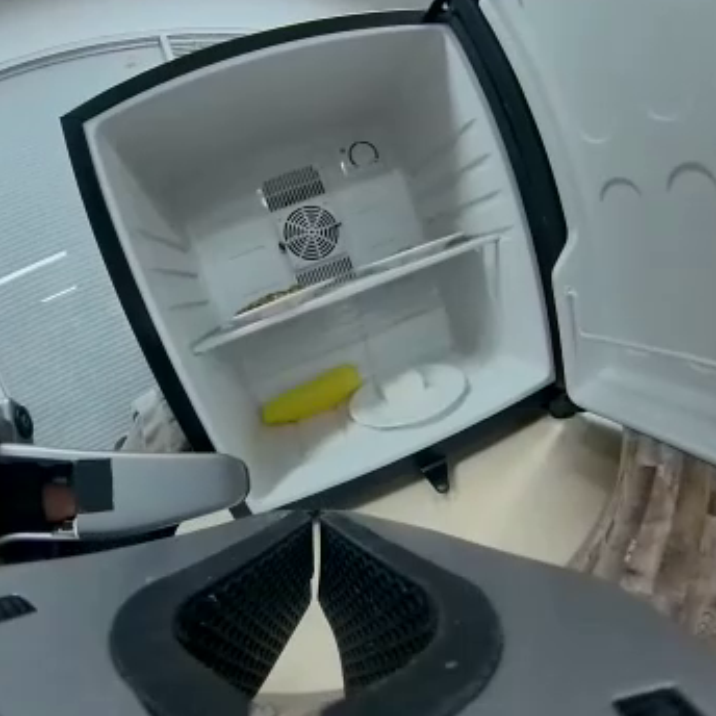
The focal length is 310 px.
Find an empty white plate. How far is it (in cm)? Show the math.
Position in the image: (415, 392)
Edges: (355, 422), (467, 377)
Apparent size = sqrt((467 - 355)^2 + (422 - 377)^2) = 121 px
True size ≈ 15.2 cm
Distance from the camera = focal length * true size / apparent size = 310 * 15.2 / 121 = 38.9 cm
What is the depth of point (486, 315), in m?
0.389
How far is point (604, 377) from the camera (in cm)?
21.1
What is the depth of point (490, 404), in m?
0.320
